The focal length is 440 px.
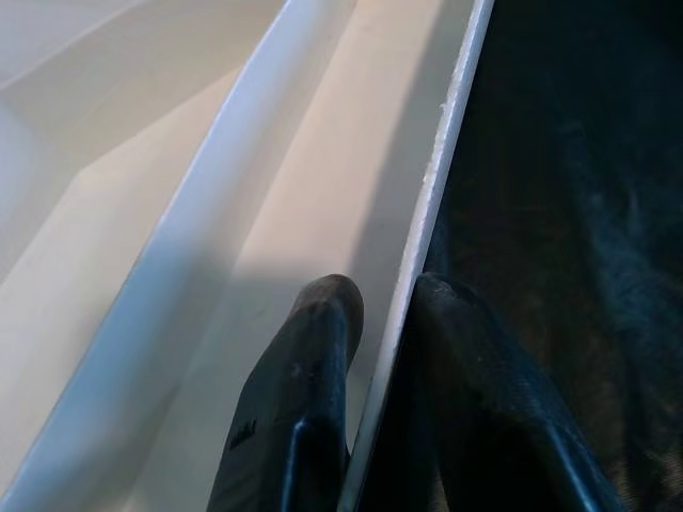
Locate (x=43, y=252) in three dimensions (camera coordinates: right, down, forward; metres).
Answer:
(-0.179, -0.003, 0.249)

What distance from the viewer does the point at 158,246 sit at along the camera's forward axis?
12.0 centimetres

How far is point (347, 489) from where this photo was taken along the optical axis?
7.0cm

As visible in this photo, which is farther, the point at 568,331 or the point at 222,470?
the point at 568,331

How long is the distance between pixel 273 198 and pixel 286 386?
0.406ft

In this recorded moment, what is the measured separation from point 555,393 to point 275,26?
0.506 ft

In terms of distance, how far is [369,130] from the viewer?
0.180m

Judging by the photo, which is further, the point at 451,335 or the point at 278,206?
the point at 278,206

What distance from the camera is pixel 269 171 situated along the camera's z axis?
6.97 inches

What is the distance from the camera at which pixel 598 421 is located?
0.306 feet

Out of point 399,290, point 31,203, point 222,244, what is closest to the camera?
point 399,290

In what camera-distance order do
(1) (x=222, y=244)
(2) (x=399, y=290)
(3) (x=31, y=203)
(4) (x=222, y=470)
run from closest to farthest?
1. (4) (x=222, y=470)
2. (2) (x=399, y=290)
3. (1) (x=222, y=244)
4. (3) (x=31, y=203)

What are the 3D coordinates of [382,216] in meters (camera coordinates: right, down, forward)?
(0.013, -0.015, 0.156)

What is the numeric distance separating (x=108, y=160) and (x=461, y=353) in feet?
0.895

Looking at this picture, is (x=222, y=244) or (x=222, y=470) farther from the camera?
(x=222, y=244)

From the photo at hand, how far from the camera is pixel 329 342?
7.1cm

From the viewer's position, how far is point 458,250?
126 mm

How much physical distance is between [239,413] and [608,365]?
0.083 meters

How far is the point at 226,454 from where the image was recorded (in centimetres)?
6.2

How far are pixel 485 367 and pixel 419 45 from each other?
0.171 metres

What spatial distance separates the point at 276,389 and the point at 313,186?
12.2 cm

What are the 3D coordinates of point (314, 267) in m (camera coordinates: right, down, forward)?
(-0.012, 0.004, 0.157)

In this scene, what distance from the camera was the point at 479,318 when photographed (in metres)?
0.072
